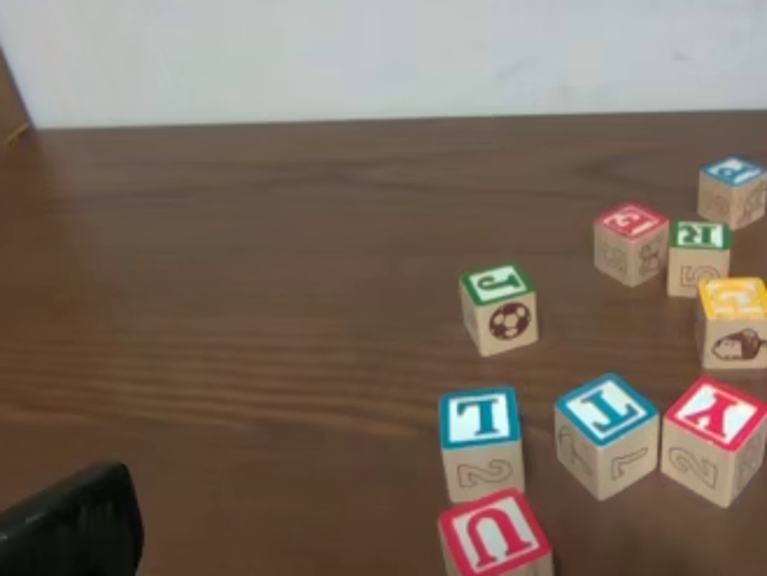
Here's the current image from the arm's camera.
[INFO] lateral move to align with the block seen at (716, 423): right 8.2 centimeters
[INFO] sensor-to-block seen at (716, 423) distance: 28.1 centimeters
